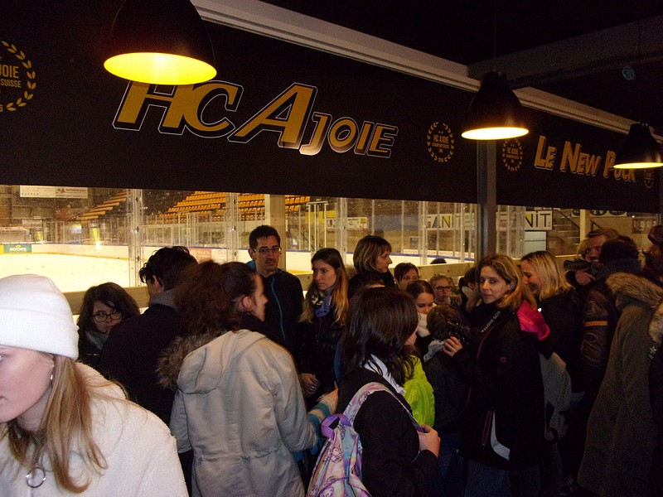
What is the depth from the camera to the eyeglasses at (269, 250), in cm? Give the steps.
Opposite edges: (257, 250), (281, 249)
True size across the view ≈ 12.5 cm
Apparent size = sqrt((281 - 257)^2 + (250 - 249)^2) = 24 px
Focal length ≈ 540 px
Depth = focal length * true size / apparent size = 540 * 12.5 / 24 = 281.2 cm
